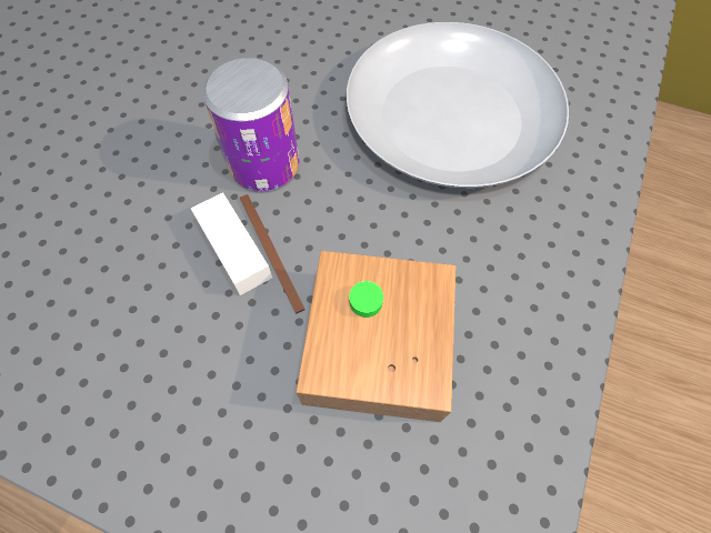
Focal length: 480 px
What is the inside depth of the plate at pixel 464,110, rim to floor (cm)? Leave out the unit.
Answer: 2.9
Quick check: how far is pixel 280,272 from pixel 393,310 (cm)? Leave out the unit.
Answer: 12.5
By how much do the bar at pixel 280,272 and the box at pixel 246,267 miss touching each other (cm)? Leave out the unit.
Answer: 0.5
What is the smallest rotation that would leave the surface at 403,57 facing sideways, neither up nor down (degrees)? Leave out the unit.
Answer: 60
